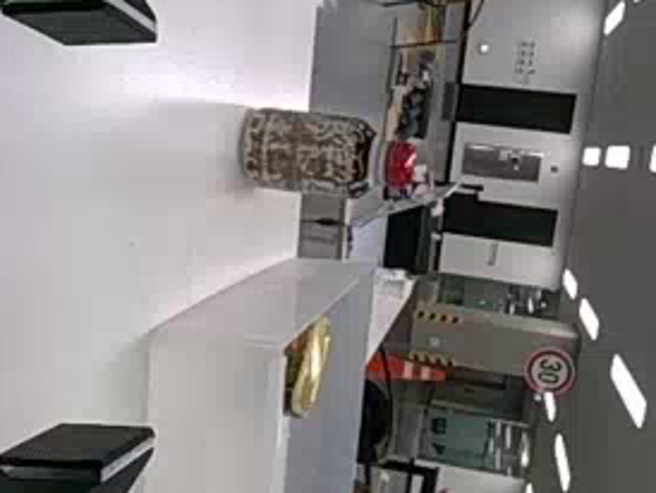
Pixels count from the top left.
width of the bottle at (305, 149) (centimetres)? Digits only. 6
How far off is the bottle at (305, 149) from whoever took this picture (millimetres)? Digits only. 394
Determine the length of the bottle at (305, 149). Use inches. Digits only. 4
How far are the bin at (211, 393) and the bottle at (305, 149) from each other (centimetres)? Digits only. 19
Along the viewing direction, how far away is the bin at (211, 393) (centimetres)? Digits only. 32
